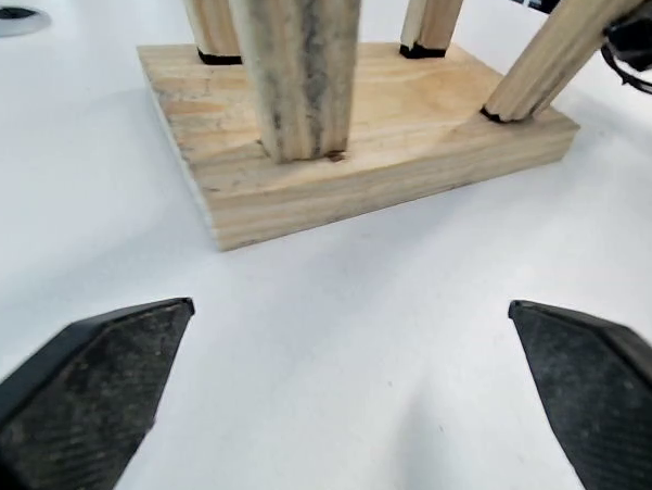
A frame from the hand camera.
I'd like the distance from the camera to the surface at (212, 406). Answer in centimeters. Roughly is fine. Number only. 11
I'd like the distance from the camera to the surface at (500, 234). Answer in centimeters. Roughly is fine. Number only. 19
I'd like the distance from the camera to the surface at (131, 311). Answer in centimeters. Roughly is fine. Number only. 8
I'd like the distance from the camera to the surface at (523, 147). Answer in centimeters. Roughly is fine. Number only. 22
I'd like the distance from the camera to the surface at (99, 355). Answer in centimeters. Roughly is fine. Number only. 6
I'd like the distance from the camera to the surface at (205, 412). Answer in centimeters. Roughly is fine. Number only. 10
